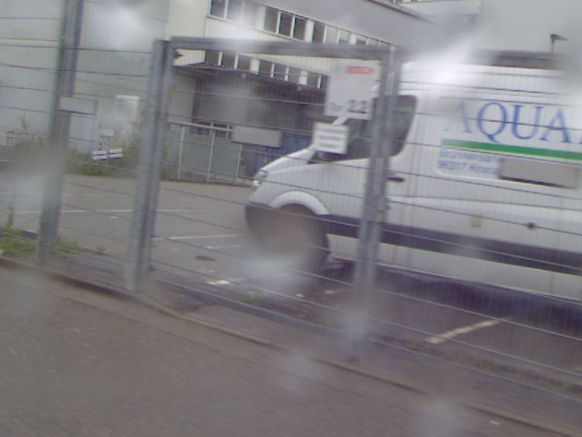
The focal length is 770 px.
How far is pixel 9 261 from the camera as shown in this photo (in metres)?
7.98

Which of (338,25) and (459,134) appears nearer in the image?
(459,134)

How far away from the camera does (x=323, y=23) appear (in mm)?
51446

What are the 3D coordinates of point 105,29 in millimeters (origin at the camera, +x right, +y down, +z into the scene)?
(-9581, -9544, 41518)

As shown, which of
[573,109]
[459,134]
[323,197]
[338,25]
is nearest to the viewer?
[573,109]

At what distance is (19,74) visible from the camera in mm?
40048

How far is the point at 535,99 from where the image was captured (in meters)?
7.30

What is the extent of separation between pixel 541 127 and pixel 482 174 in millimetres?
725

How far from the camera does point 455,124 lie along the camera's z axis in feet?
25.3

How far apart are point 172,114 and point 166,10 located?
38.8 meters

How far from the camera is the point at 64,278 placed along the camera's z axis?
7.34 metres

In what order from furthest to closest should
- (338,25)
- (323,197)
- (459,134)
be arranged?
(338,25) → (323,197) → (459,134)

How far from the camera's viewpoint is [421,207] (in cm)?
786

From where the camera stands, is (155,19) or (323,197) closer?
(323,197)

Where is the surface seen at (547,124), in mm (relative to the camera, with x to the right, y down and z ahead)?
(2509, -886, 7212)

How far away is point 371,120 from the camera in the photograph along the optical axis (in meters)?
5.35

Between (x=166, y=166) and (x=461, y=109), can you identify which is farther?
(x=461, y=109)

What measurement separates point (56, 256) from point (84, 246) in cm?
85

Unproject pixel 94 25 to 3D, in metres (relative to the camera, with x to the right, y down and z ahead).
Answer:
(-10.04, -9.69, 41.14)

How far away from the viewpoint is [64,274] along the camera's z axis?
7.51 metres

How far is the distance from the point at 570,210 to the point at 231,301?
10.8 ft

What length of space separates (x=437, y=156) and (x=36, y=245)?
428 cm

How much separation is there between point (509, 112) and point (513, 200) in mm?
861
